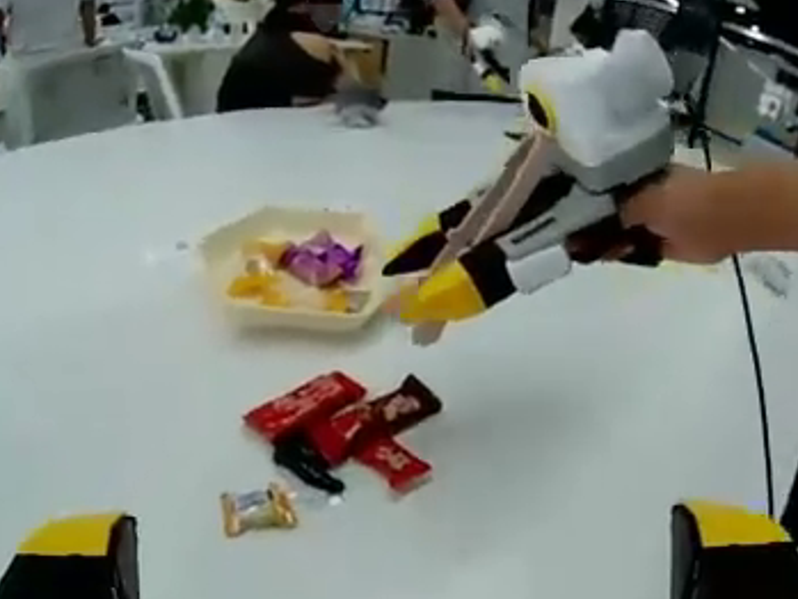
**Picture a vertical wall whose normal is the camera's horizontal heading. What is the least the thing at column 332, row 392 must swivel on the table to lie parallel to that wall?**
43 deg

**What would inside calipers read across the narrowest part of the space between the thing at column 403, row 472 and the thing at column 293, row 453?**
0.9 in

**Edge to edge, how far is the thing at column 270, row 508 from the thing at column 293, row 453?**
0.7 in

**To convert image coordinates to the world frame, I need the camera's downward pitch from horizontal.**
34 deg

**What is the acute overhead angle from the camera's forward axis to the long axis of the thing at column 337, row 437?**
48 deg

